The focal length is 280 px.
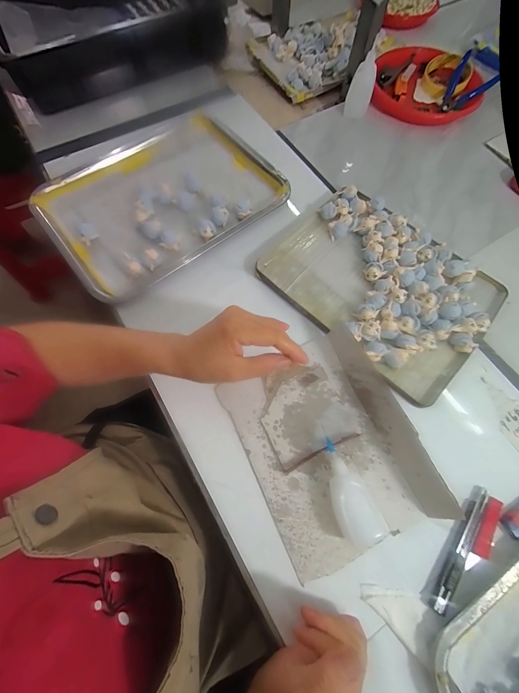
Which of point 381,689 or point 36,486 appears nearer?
point 36,486

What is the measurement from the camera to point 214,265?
16.35 inches

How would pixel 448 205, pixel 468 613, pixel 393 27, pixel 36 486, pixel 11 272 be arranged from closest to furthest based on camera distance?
pixel 36 486 < pixel 468 613 < pixel 448 205 < pixel 393 27 < pixel 11 272

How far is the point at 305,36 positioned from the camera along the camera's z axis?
61.0cm

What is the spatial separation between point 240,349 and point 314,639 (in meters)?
0.248

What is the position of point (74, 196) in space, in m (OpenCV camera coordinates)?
(-0.302, -0.243, 0.454)

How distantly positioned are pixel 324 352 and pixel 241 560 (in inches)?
10.15

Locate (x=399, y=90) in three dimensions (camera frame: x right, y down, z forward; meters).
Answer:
(0.286, -0.523, 0.576)

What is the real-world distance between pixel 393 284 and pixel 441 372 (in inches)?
5.27

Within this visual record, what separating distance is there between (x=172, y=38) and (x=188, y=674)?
0.970m

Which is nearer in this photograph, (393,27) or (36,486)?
(36,486)

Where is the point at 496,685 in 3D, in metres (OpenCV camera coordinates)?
(0.221, 0.316, 0.270)

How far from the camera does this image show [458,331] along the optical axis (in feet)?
1.257

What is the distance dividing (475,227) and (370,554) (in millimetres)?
514

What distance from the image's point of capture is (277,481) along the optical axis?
325 millimetres

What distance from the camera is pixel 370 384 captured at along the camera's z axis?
13.22 inches

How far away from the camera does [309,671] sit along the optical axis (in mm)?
219

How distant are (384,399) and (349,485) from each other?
0.331ft

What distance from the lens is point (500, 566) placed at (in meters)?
0.295

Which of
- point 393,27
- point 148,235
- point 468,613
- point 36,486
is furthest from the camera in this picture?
point 393,27

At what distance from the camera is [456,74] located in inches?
22.42

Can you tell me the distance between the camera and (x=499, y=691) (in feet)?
0.877
